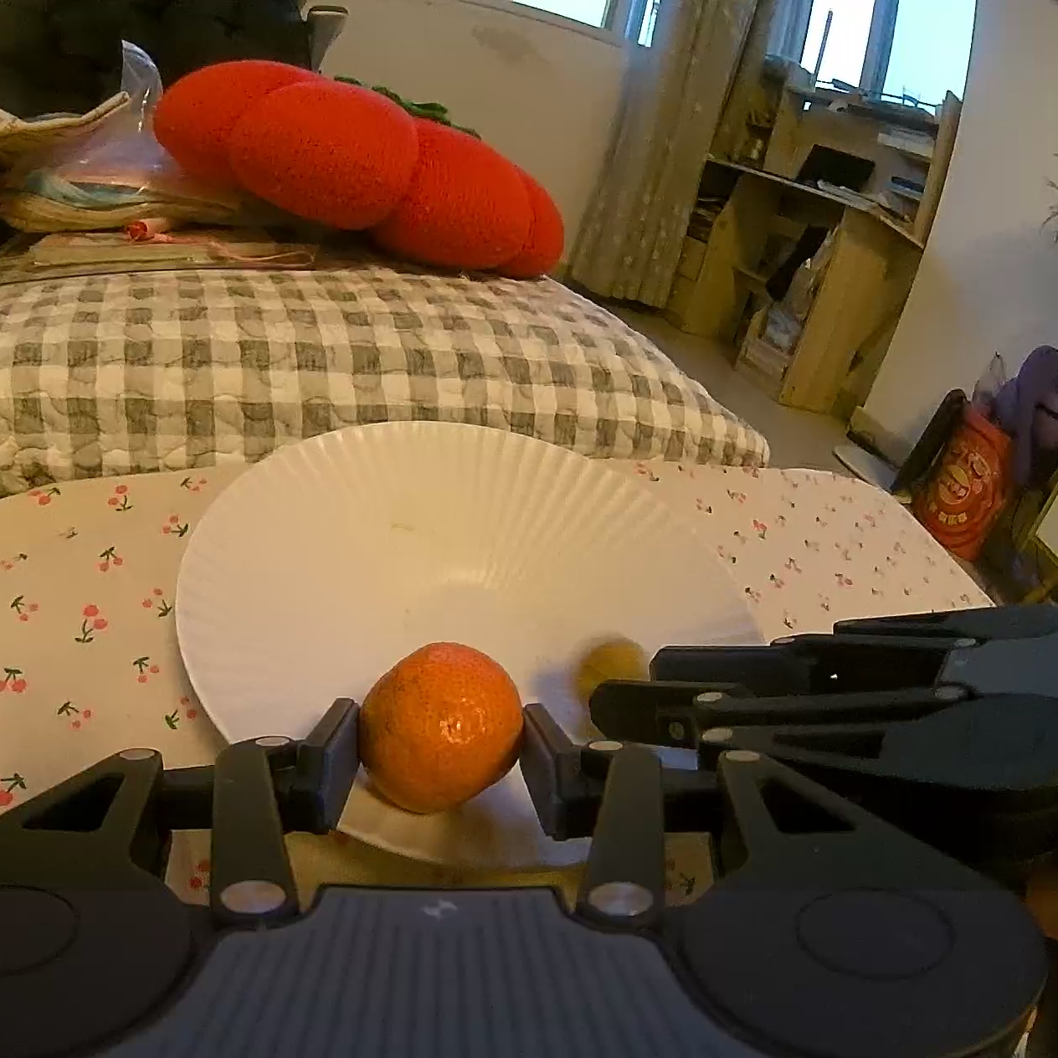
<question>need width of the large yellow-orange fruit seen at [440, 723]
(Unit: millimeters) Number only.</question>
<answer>39</answer>
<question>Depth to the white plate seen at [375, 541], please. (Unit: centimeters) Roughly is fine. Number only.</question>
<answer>26</answer>
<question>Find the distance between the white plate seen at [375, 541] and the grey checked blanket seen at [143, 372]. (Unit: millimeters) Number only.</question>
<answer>148</answer>
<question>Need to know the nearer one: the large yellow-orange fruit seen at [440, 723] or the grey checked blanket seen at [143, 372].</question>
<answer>large yellow-orange fruit</answer>
